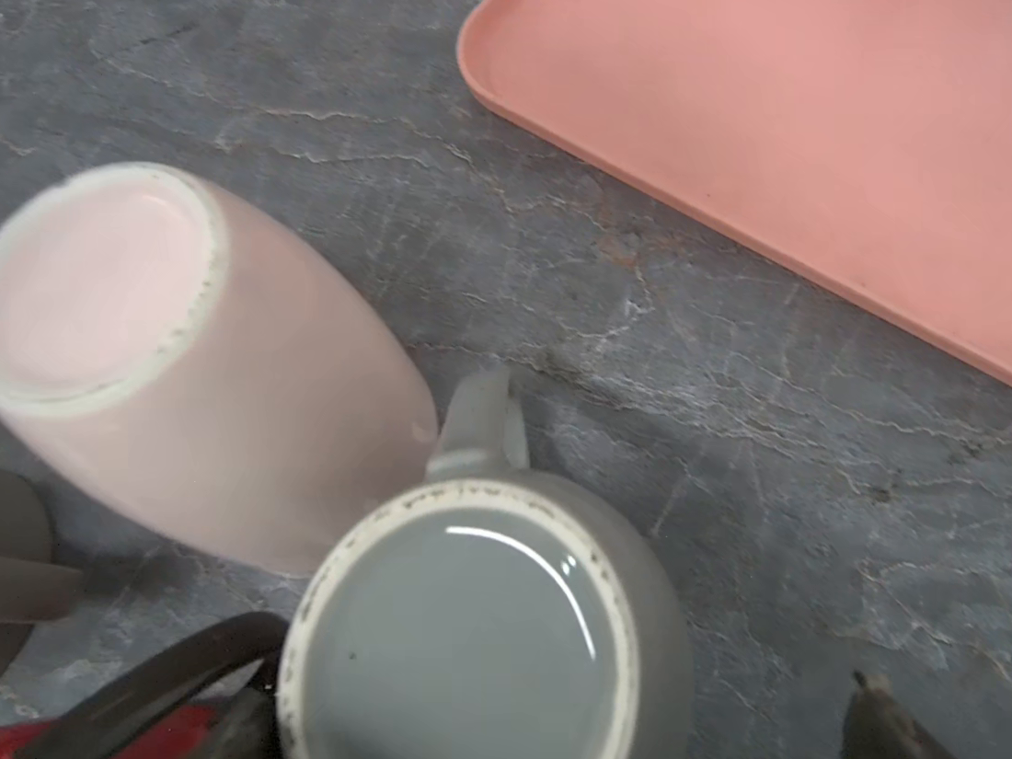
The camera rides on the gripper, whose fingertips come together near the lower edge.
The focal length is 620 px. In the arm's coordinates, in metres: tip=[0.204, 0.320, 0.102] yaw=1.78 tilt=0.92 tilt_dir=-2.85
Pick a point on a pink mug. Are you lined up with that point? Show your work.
Pink mug: pixel (191, 384)
Going straight down, the gripper lands at: (556, 735)
Offset right in the image ≈ -0.067 m
Offset up in the image ≈ 0.055 m
Image right, in the arm's axes = (cos(yaw), sin(yaw)) = (cos(1.78), sin(1.78)) = (-0.208, 0.978)
Image up, in the arm's axes = (-sin(yaw), cos(yaw)) = (-0.978, -0.208)
Move = offset right * image right + offset up * image up = -0.067 * (-0.208, 0.978) + 0.055 * (-0.978, -0.208) = (-0.040, -0.077) m
New position = tip + move = (0.204, 0.320) + (-0.040, -0.077) = (0.164, 0.243) m
Distance to move = sqrt((-0.040)^2 + (-0.077)^2) = 0.087 m
Lined up (within 0.02 m)? 0.087 >= 0.02, so no
